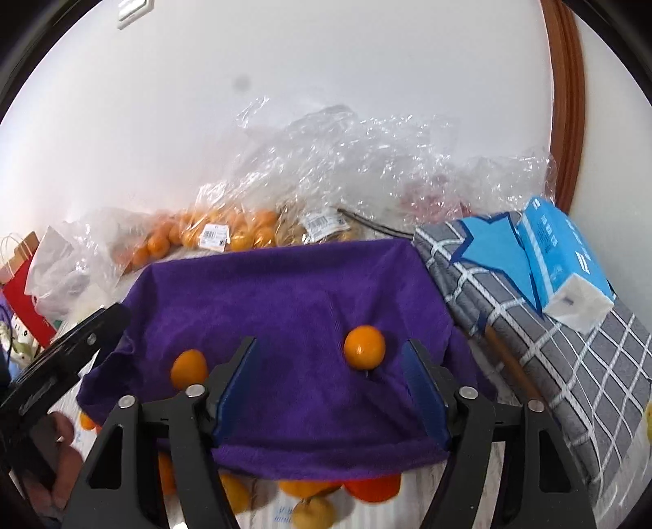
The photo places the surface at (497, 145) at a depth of 33.8 centimetres.
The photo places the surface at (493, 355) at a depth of 17.0 centimetres.
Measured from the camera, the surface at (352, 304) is 23.7 centimetres away.
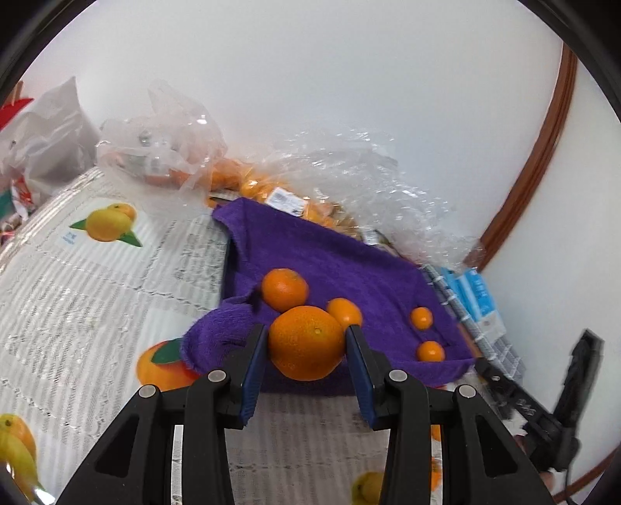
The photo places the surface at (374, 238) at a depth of 41.8 centimetres.
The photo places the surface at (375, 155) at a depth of 43.8 centimetres.
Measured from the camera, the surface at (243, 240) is 22.3 centimetres away.
